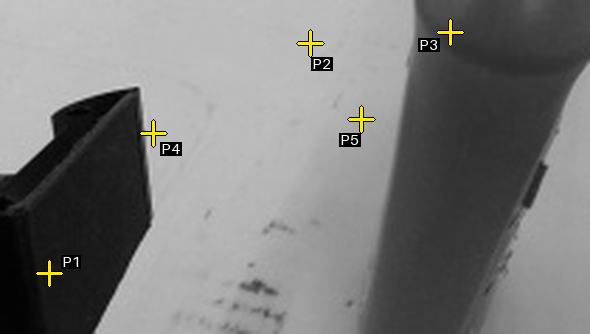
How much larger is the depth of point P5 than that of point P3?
20.5 centimetres
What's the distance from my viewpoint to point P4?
33.2 centimetres
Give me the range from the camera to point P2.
39.7 centimetres
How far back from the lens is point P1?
7.2 centimetres
